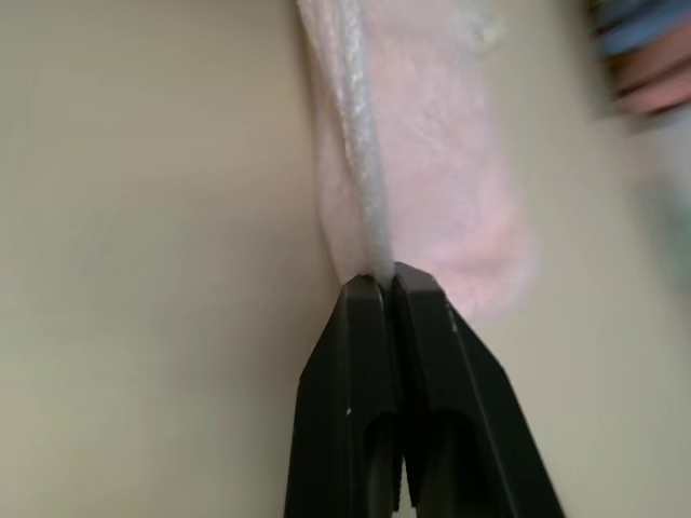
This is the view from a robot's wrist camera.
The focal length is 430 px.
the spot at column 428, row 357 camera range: 64 mm
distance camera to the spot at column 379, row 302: 75 mm
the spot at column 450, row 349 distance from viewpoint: 66 mm
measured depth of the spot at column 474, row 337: 69 mm
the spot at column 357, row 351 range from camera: 65 mm
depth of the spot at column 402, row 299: 77 mm
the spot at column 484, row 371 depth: 64 mm
